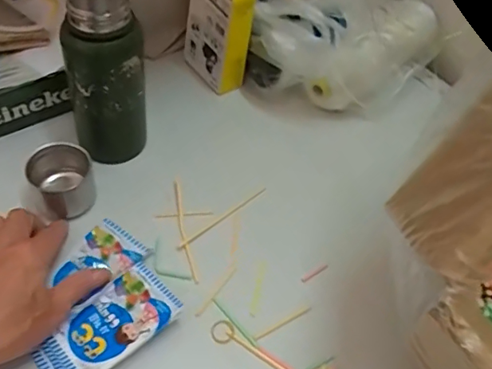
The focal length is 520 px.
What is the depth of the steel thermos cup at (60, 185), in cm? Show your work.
Edges: (60, 142), (60, 219)
Real size: about 7.5 cm
Size in the image = 219 - 142 = 77 px
Depth = focal length * real size / size in the image = 520 * 7.5 / 77 = 50.6 cm
